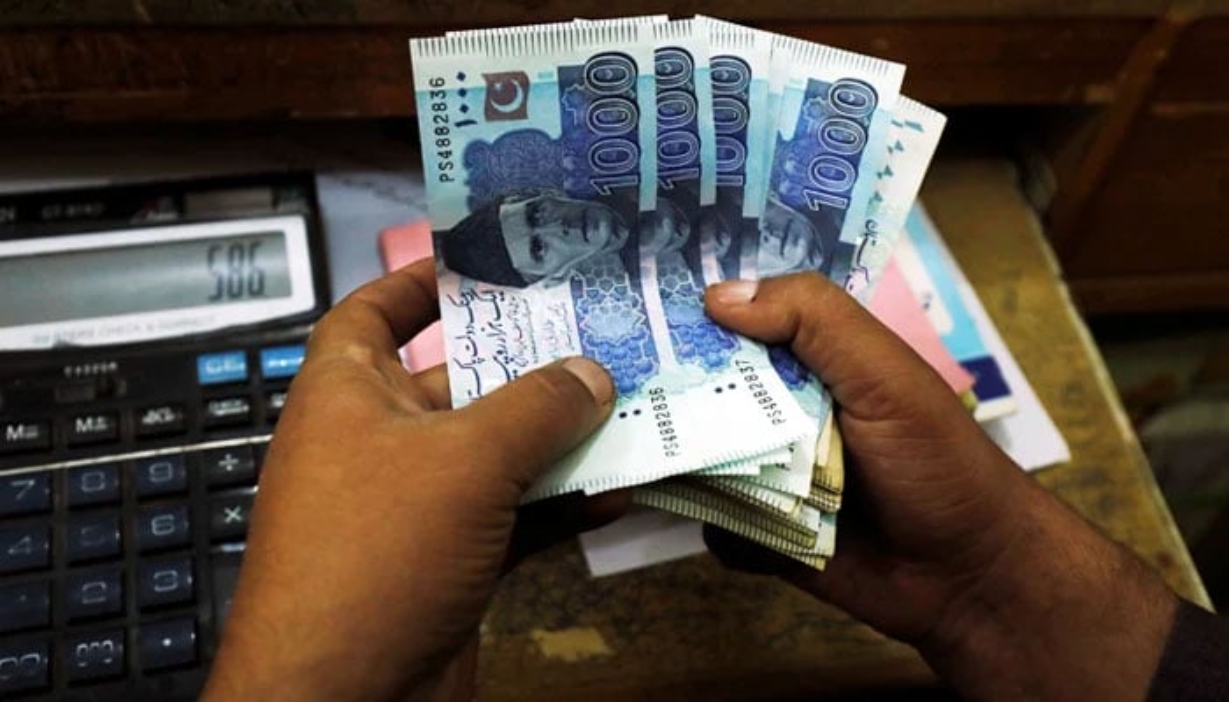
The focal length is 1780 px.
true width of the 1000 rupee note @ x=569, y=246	7 cm.
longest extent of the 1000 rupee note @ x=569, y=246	15 cm.
